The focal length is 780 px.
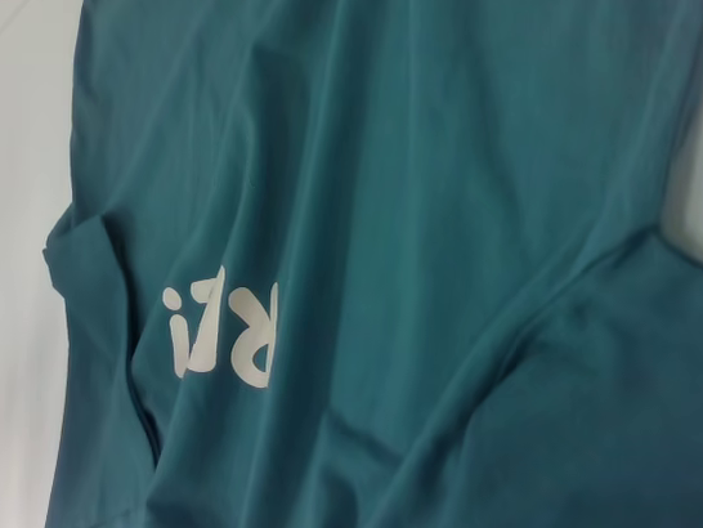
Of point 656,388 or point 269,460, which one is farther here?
point 269,460

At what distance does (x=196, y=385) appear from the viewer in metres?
0.376

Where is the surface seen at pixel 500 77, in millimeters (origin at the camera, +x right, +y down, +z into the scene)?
(50, -62, 260)

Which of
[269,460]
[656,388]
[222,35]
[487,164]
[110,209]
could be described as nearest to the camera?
[656,388]

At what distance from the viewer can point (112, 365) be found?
0.489m

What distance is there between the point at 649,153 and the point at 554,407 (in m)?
0.079

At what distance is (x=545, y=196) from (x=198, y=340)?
198 mm

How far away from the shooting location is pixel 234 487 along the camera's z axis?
14.41 inches

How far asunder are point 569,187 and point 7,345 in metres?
0.623

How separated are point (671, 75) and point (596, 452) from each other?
0.110 meters

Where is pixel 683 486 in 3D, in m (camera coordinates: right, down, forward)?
(0.087, 0.058, 0.207)

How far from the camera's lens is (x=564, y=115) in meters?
0.244

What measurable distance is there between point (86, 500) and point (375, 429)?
0.288 m

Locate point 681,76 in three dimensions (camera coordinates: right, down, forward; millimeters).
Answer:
(94, -53, 222)

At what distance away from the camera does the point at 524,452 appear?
0.786ft

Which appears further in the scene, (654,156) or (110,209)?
(110,209)

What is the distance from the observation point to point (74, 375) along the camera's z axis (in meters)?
0.538

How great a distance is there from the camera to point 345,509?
295mm

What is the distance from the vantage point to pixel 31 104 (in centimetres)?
72.6

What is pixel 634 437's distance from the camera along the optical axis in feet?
0.708

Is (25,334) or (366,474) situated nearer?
(366,474)

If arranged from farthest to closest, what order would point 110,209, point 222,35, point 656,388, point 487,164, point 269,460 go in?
point 110,209, point 222,35, point 269,460, point 487,164, point 656,388
